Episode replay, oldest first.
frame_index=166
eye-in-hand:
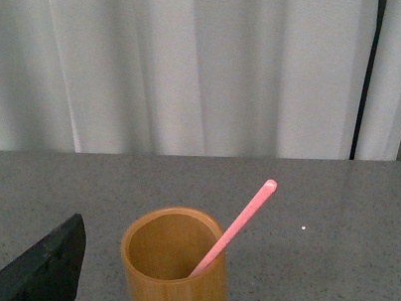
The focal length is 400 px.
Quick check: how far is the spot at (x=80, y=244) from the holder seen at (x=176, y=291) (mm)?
about 197 millimeters
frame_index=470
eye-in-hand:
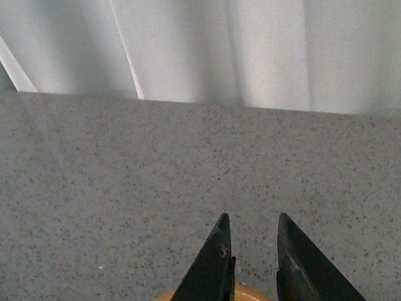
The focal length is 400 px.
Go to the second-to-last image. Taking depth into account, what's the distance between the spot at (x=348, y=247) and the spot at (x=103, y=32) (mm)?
about 434 millimeters
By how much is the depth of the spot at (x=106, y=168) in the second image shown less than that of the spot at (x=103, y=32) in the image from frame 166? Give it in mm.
128 millimeters
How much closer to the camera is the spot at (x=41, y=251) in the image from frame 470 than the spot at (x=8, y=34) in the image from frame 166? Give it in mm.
233 millimeters
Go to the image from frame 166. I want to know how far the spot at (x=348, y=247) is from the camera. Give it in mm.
about 472 millimeters
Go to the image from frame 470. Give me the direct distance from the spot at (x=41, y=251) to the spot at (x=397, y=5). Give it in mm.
about 396 millimeters
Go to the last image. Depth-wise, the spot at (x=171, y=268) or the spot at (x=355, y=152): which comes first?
the spot at (x=171, y=268)
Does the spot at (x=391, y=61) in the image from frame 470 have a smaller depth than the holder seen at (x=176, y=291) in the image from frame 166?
nope
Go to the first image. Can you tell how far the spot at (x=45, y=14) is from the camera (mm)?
about 571 millimeters
